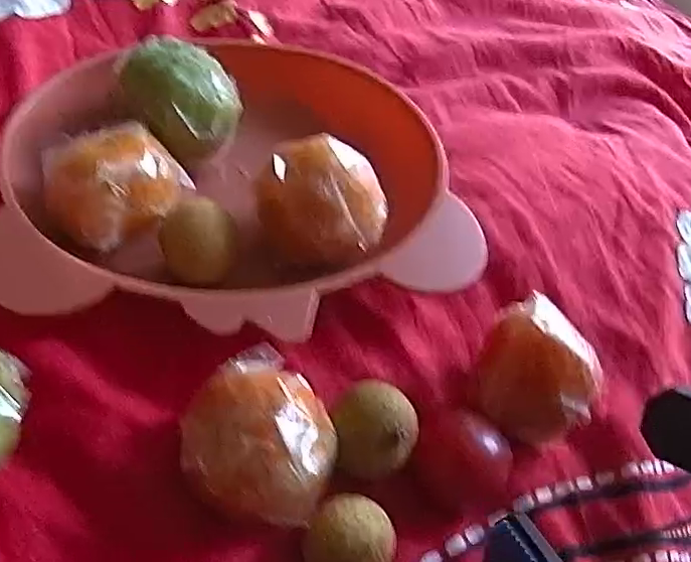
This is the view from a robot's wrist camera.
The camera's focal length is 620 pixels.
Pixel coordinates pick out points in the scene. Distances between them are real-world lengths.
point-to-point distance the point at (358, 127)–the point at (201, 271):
10 cm
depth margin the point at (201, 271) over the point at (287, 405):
4 cm
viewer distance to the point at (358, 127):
24 cm
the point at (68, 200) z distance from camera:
17 cm
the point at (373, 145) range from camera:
24 cm
